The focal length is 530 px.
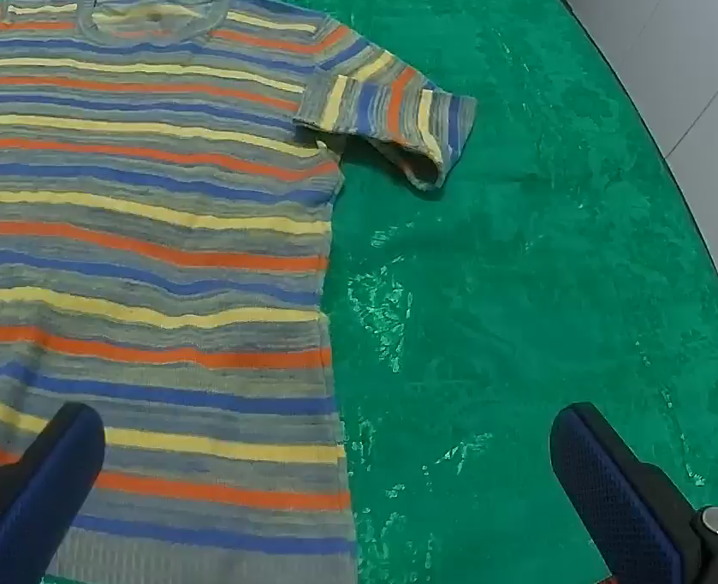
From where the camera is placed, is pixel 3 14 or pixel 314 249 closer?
pixel 314 249

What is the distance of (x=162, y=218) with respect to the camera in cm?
32.0

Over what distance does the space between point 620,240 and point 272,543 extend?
1.133 feet

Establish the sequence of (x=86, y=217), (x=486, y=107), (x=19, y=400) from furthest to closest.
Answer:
(x=486, y=107), (x=86, y=217), (x=19, y=400)

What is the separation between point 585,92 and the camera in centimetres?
50.0

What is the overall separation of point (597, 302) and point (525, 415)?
0.113 meters

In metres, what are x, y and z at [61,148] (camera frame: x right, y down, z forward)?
(-0.213, -0.100, 0.327)

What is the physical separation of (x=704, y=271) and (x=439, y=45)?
33.8cm

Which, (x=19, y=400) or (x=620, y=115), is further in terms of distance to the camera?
(x=620, y=115)

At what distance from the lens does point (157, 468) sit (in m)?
0.244

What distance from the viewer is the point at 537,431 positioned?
30.2 cm

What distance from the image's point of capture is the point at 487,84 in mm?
475

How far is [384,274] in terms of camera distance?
13.44 inches

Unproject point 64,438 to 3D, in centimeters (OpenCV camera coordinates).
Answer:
(-5.8, 3.0, 9.1)

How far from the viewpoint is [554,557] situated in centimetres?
26.2

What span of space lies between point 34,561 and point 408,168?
359 mm

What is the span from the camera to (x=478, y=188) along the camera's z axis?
0.399m

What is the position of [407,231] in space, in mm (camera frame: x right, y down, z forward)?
(34, -41, 363)

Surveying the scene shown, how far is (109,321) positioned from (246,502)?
4.98 inches

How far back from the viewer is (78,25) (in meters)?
0.397

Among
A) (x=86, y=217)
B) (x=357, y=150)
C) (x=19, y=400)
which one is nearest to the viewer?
(x=19, y=400)

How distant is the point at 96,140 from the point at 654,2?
4.823ft

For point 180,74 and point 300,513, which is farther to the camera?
point 180,74
